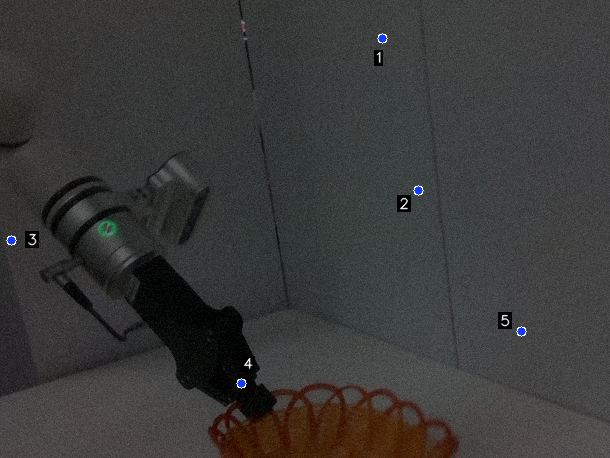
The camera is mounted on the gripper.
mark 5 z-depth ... 56 centimetres
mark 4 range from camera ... 43 centimetres
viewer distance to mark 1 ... 64 centimetres
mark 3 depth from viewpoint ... 79 centimetres
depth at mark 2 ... 64 centimetres
